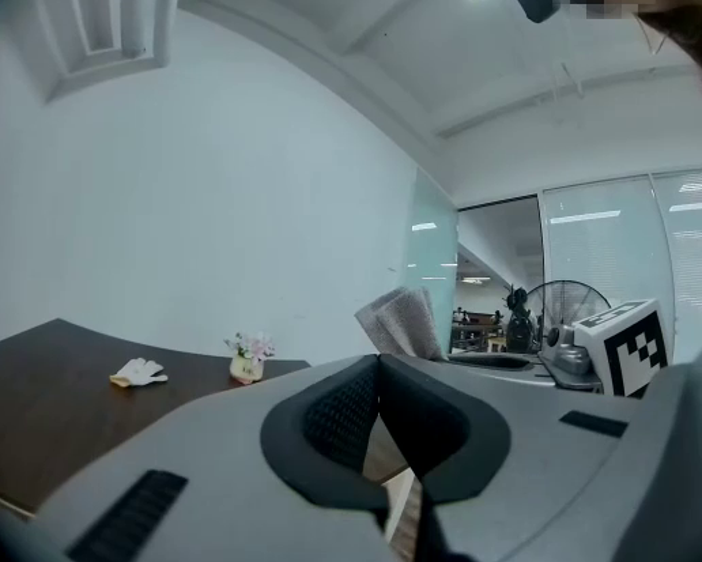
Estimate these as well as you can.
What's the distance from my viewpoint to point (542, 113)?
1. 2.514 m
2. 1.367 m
2
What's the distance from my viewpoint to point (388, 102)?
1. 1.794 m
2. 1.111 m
1
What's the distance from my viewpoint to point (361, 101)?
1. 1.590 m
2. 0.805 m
1
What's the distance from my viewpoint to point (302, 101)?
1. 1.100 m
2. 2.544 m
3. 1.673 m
1
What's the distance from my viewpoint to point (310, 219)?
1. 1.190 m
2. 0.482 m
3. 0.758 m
1
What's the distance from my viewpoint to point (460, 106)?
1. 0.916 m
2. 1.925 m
2
